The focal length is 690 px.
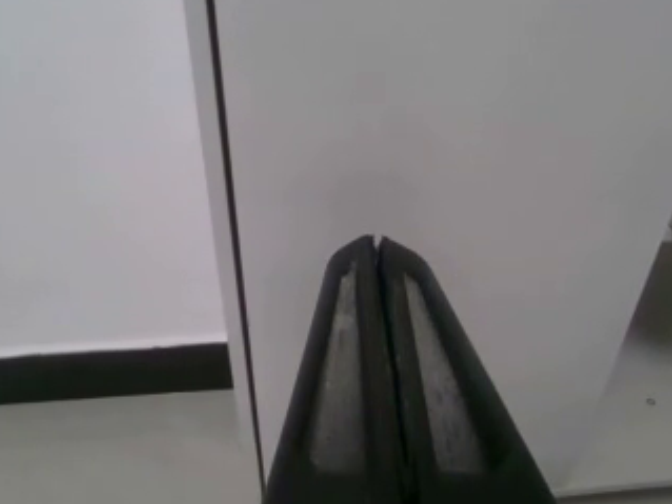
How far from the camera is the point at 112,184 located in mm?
719

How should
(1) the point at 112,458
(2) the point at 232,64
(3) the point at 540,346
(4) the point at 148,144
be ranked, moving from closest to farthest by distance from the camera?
(2) the point at 232,64 → (3) the point at 540,346 → (4) the point at 148,144 → (1) the point at 112,458

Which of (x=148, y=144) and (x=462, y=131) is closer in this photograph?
(x=462, y=131)

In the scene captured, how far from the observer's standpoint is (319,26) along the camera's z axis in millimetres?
330

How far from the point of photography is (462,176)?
0.394 metres

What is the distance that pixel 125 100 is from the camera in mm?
666

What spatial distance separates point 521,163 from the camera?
0.396 metres

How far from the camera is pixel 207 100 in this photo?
0.335 meters

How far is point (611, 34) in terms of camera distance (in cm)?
35.5

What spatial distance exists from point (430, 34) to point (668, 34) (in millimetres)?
125

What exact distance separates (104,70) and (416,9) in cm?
40.8

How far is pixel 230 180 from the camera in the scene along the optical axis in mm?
370

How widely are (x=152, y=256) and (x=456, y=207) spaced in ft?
1.521

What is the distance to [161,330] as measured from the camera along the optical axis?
0.841 m

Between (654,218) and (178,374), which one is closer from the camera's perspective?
(654,218)

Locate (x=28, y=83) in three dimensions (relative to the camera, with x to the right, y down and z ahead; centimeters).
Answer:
(-28.7, -15.7, 64.6)

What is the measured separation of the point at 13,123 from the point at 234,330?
1.262 feet

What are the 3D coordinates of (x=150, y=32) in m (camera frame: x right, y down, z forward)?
(-0.168, -0.197, 0.631)

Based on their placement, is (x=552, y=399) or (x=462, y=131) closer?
(x=462, y=131)

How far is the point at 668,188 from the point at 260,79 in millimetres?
254

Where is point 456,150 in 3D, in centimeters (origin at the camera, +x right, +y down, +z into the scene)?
(6.6, -5.5, 38.4)

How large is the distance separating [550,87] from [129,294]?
1.902 feet

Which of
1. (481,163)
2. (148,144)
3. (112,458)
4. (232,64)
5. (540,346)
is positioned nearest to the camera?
(232,64)
